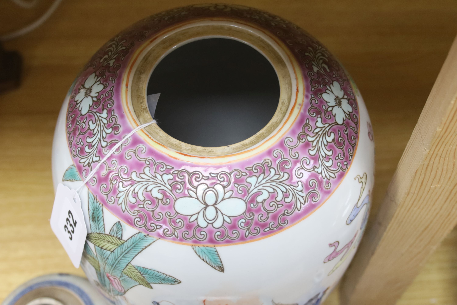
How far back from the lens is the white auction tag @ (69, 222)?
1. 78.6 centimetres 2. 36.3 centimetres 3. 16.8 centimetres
2
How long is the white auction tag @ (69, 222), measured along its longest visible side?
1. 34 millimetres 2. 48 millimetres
2
